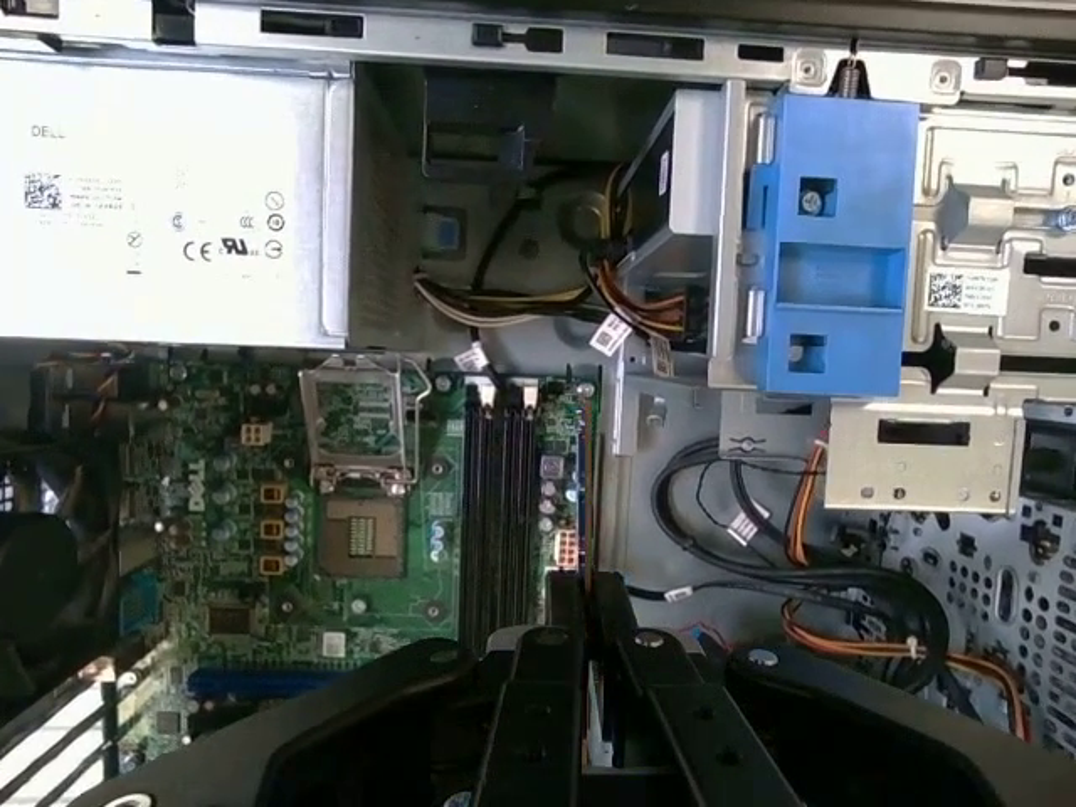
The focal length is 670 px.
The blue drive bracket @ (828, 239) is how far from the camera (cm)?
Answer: 18.3 centimetres.
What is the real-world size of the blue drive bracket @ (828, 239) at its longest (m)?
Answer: 0.081 metres.
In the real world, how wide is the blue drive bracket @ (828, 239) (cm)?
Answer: 4.5 centimetres.
